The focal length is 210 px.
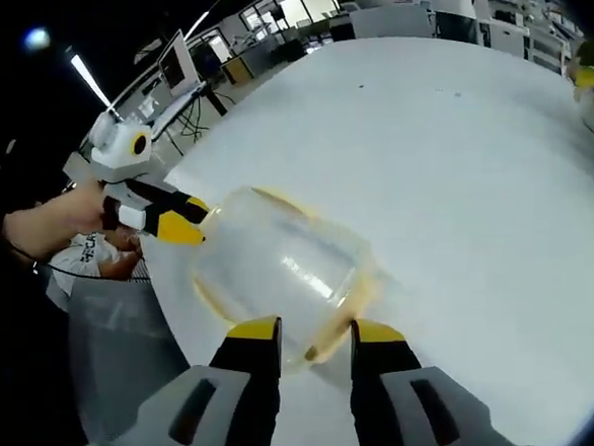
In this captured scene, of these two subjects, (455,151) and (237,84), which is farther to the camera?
(237,84)

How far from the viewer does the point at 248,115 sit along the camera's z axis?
1.861 feet

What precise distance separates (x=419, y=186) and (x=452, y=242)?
8.0cm

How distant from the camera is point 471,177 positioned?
7.43 inches

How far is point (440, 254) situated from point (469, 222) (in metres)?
0.05

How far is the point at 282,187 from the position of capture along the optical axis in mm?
315

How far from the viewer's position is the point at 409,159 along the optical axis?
243mm

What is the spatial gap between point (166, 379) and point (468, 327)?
0.40 metres

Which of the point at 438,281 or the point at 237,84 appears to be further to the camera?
the point at 237,84

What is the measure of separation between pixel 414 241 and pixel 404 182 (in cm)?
7.8

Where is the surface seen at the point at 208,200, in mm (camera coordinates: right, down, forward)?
(-174, -45, 394)

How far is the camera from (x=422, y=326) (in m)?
0.15

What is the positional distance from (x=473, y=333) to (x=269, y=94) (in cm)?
75.2

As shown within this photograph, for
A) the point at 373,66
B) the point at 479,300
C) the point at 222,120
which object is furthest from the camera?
the point at 222,120

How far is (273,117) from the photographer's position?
477 millimetres

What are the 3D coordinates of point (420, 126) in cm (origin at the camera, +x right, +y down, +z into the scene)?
(18.5, -15.0, 26.5)

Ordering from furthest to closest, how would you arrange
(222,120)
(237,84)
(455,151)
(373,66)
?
(237,84)
(222,120)
(373,66)
(455,151)

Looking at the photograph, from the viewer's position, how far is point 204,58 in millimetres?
3630

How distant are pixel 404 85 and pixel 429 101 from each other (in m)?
0.09

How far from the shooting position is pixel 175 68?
0.57 metres

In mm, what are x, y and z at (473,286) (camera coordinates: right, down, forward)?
(159, 57, 139)

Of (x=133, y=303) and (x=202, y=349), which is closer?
(x=202, y=349)

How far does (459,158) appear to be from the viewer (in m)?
0.21
